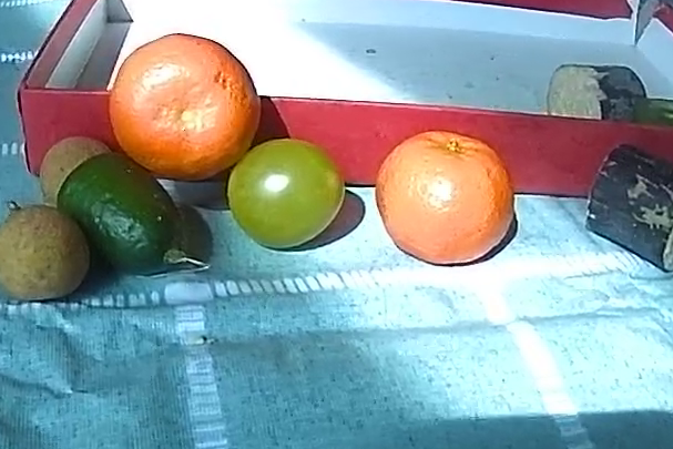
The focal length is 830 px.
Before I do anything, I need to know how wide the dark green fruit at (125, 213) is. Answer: about 26 mm
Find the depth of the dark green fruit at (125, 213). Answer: about 234 mm
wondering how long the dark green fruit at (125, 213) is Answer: about 42 mm
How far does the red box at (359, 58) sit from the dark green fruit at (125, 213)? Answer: about 204 mm
